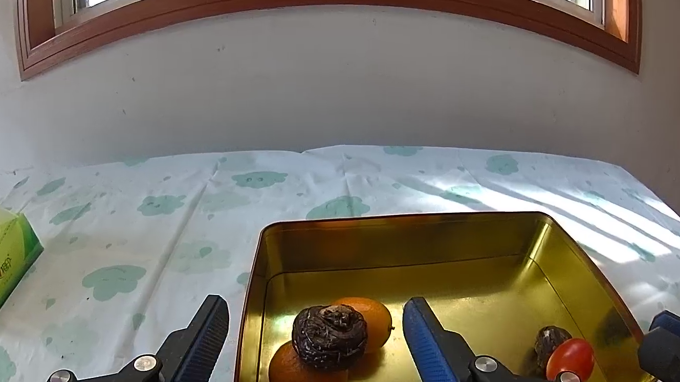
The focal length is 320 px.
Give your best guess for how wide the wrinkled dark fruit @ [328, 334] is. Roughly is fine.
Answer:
About 4 centimetres
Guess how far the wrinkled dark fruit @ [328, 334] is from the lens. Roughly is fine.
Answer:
About 14 centimetres
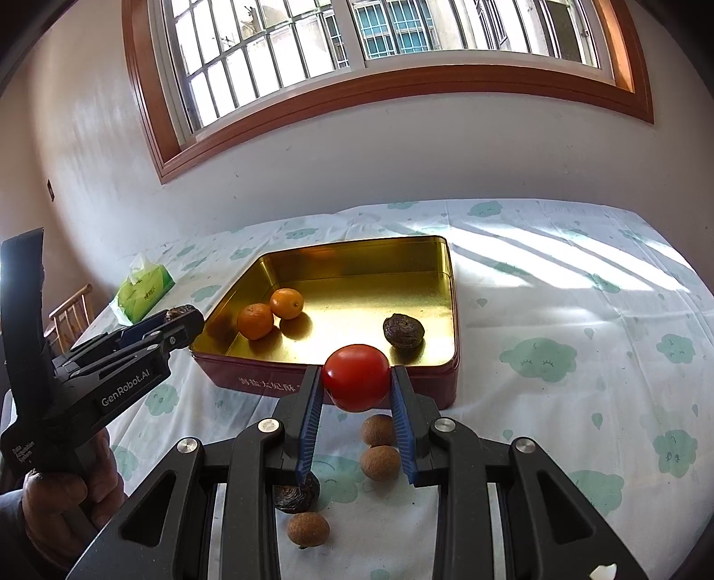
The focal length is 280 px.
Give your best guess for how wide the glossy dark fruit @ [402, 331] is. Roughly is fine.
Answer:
About 4 centimetres
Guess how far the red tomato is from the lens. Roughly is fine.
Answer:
About 11 centimetres
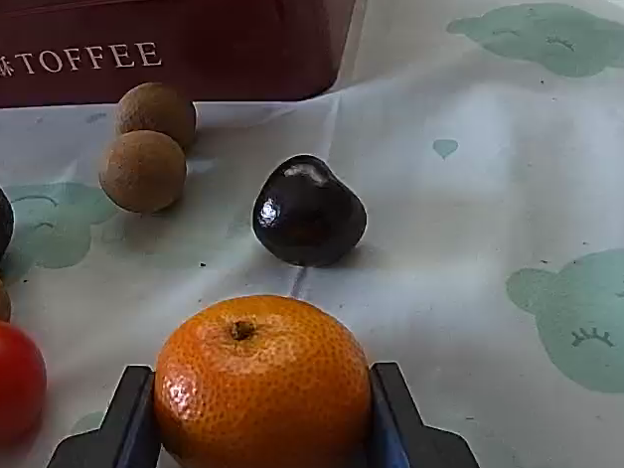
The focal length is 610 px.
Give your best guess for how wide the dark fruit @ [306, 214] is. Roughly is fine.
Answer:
About 3 centimetres
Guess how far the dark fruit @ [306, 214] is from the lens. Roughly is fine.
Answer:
About 14 centimetres
